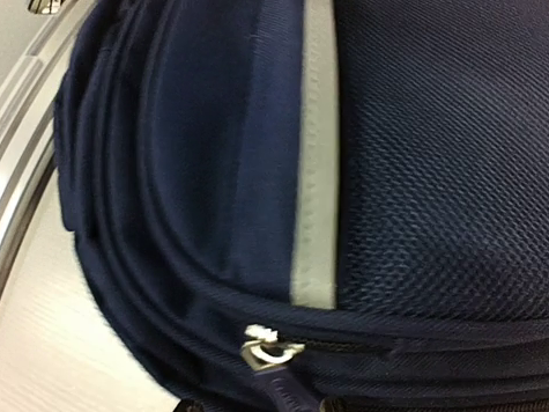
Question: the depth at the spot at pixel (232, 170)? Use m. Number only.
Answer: 0.106

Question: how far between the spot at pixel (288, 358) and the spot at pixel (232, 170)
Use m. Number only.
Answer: 0.051

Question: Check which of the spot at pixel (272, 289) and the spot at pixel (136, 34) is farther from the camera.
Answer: spot at pixel (136, 34)

